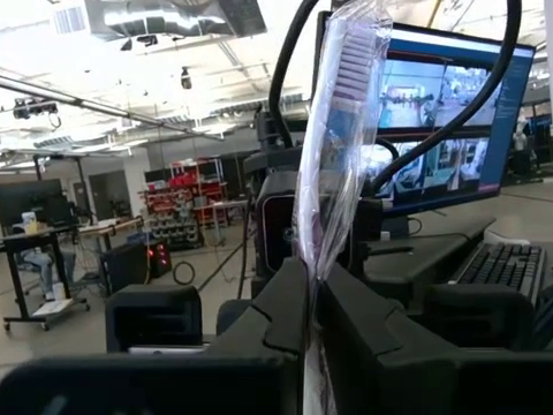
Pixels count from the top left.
Operator: Give the depth of the wrapped toothbrush at [338, 138] relative to the camera.
A. 0.02m
B. 0.05m
C. 0.01m
D. 0.10m
Robot: D.
Operator: What depth does the camera see pixel [211, 150] at?
A. 2.86m
B. 10.79m
C. 5.56m
Robot: C.
Operator: For the log: distance between pixel [211, 150] and the wrapped toothbrush at [338, 138]?
A. 2.95m
B. 1.56m
C. 0.82m
D. 5.60m
Robot: D.
Operator: What's farther from the viewpoint: pixel [207, 127] or pixel [373, 346]?
A. pixel [373, 346]
B. pixel [207, 127]
Robot: B.
Operator: For my depth test, please say which of pixel [98, 337] and pixel [92, 163] is the farther object.
A. pixel [98, 337]
B. pixel [92, 163]
Robot: B.
Operator: How do pixel [113, 112] and pixel [392, 287] compare, which is closer to the camera?
A. pixel [392, 287]
B. pixel [113, 112]
Robot: A.
Operator: how far away is pixel [98, 337] from pixel [207, 127]
A. 3.27m
B. 5.36m
Robot: A.
